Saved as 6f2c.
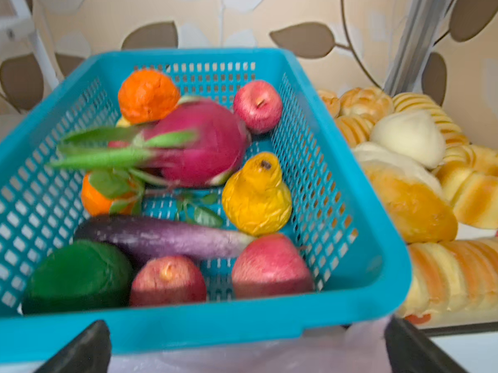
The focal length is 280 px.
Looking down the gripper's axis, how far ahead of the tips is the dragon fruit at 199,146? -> 0.182 meters
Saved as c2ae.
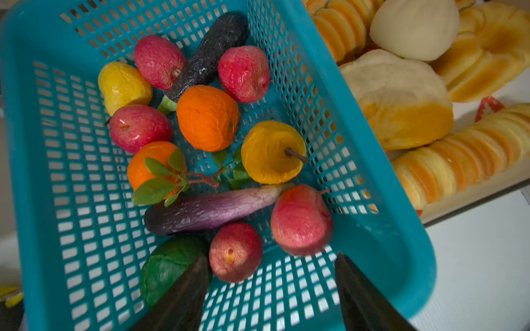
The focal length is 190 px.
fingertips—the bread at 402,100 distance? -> 0.168 meters
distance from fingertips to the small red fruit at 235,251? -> 0.090 meters
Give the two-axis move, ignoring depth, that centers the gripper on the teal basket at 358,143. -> 0.060 meters to the right, then 0.041 meters up
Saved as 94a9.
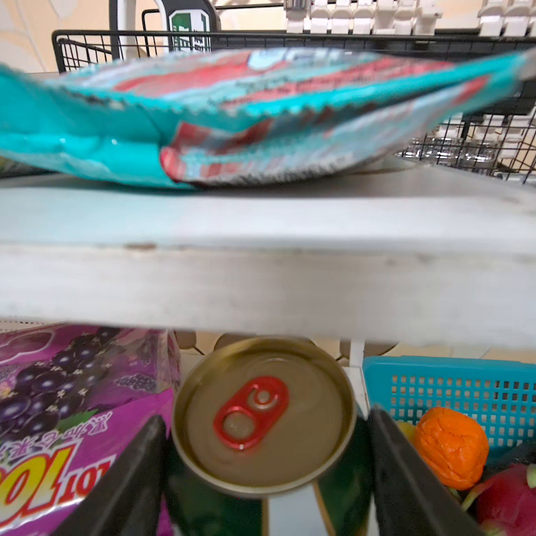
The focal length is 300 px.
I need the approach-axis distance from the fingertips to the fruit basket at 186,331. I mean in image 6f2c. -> 0.016 meters
